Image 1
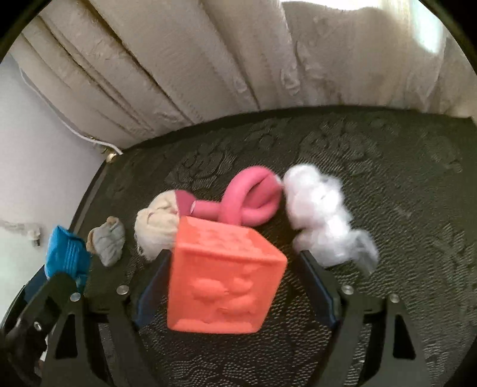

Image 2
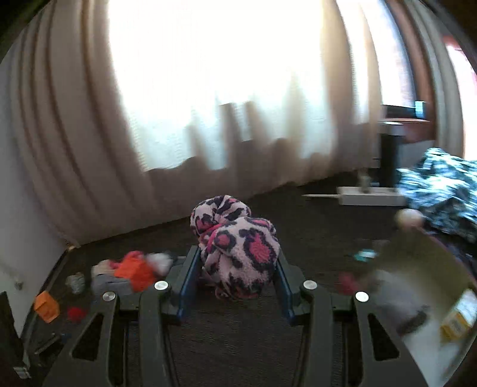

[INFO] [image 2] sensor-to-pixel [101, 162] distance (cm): 36.5
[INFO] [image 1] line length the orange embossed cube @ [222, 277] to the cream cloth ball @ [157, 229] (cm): 7.7
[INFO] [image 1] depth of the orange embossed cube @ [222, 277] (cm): 7.7
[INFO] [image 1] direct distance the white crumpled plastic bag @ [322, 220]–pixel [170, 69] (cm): 25.3
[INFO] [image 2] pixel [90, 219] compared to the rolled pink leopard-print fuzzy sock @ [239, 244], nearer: rolled pink leopard-print fuzzy sock @ [239, 244]
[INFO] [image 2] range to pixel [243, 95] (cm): 38.2
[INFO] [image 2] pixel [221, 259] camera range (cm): 9.7
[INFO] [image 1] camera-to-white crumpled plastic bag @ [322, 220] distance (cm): 10.5
